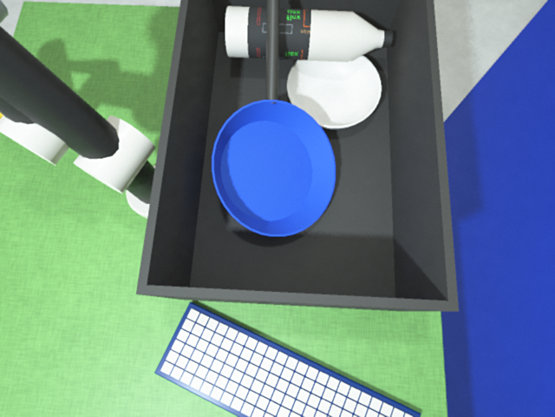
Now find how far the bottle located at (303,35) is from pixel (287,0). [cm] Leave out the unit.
12.6
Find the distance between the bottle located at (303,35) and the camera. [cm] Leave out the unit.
66.2
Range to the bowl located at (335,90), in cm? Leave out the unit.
77.5
